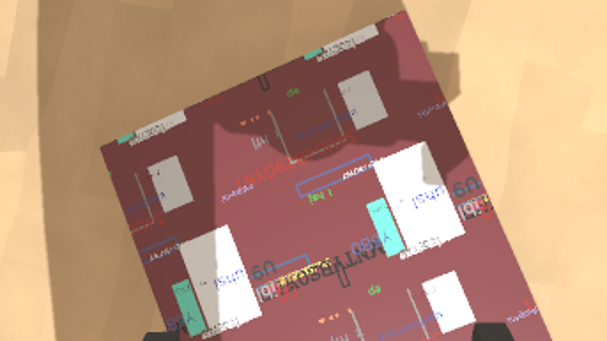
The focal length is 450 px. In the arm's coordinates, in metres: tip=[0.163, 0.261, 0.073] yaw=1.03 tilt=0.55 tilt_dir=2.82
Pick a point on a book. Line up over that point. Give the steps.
Book: at (337, 292)
Where the gripper would land: (344, 305)
Offset right in the image ≈ -0.003 m
Offset up in the image ≈ 0.005 m
Image right, in the arm's axes = (cos(yaw), sin(yaw)) = (cos(1.03), sin(1.03)) = (0.515, 0.857)
Image up, in the arm's axes = (-sin(yaw), cos(yaw)) = (-0.857, 0.515)
Move = offset right · image right + offset up · image up = -0.003 · (0.515, 0.857) + 0.005 · (-0.857, 0.515) = (-0.006, 0.000) m
Target = tip + move = (0.163, 0.261) + (-0.006, 0.000) = (0.157, 0.261) m
Distance to move = √((-0.006)² + 0.000²) = 0.006 m
Lined up to begin with (within 0.02 m)? 0.006 < 0.02, so yes
